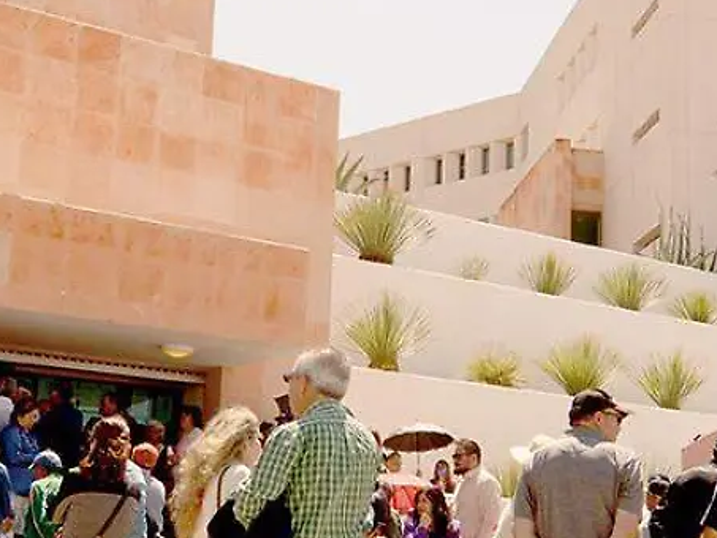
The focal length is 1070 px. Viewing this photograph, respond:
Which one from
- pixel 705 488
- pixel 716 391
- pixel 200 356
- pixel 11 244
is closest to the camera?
pixel 705 488

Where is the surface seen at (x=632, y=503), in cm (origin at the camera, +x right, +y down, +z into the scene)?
(124, 107, 481)

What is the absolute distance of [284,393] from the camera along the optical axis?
1338 centimetres

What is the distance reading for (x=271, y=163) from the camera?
14201 millimetres

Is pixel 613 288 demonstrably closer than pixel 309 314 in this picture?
No

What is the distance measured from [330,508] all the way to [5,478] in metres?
4.23

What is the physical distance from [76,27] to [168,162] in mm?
1959

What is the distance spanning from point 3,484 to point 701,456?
4.72 metres

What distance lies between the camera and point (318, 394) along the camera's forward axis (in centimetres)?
424

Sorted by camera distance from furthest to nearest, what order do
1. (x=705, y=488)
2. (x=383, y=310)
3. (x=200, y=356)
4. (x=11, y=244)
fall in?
(x=383, y=310) → (x=200, y=356) → (x=11, y=244) → (x=705, y=488)

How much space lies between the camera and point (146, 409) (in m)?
13.8

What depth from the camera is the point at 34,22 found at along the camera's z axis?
43.2 ft

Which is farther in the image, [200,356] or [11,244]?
[200,356]

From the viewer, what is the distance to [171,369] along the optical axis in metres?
13.9

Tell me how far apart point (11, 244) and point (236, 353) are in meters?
3.08

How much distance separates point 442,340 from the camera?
16.9 meters

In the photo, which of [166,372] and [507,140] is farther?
[507,140]

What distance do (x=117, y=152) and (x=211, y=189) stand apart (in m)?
1.25

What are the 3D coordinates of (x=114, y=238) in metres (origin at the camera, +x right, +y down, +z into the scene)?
(-2.66, -0.32, 11.69)

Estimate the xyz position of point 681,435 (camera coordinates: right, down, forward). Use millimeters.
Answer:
(5018, 2613, 16576)

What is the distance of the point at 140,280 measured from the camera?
11702 millimetres

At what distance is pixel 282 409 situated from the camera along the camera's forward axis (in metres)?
10.7

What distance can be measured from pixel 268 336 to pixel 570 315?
7.48 metres
